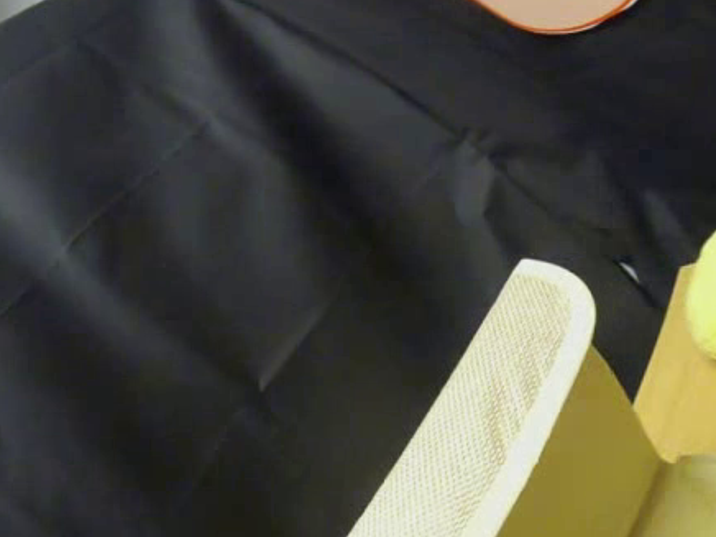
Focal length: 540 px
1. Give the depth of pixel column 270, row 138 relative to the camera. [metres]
0.910 metres
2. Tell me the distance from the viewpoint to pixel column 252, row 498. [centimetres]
70.3 centimetres
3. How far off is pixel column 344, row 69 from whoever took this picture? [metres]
0.923 metres
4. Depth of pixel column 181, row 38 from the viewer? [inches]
36.5 inches
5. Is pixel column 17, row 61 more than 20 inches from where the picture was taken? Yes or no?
yes
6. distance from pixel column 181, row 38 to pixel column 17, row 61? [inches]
13.2 inches
